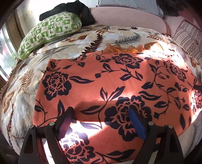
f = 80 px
Input: Distance of the orange floral garment at (113, 90) from the lens in centimeters? Just the number.
Output: 12.7
Input: Distance of the green checked pillow at (50, 34) from the lens in centimeters? Just the number.
Output: 29.8
Input: Distance of the surface at (104, 133) from the lens in centimeters? Just the number.
Output: 9.2
Input: Distance of the surface at (144, 121) from the lens in centimeters? Just the number.
Output: 7.2
Input: Distance of the surface at (143, 99) from the lens in centimeters? Just the number.
Output: 11.2
Input: Distance of the surface at (85, 21) from the lens in centimeters? Just the number.
Output: 37.0
Input: Camera-wise, the surface at (78, 124) or the surface at (126, 87), which is closer?
Output: surface at (78, 124)
